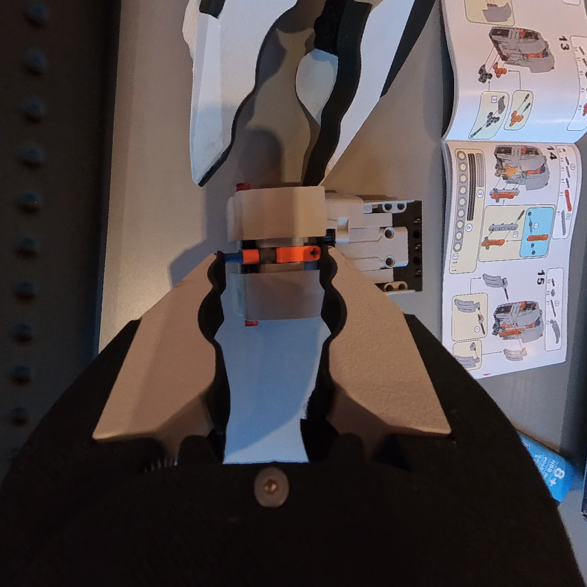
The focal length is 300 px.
Work out how far the spot at pixel (316, 295) is from the camera's viewpoint. Roughly is fine.
around 15 cm
For this photo, is the spot at pixel (127, 38) or the spot at pixel (216, 264) closer to the camera?
the spot at pixel (216, 264)
How much distance lies between the spot at pixel (467, 273) and the spot at pixel (551, 257), point to point? Roughly is fine.
around 8 cm
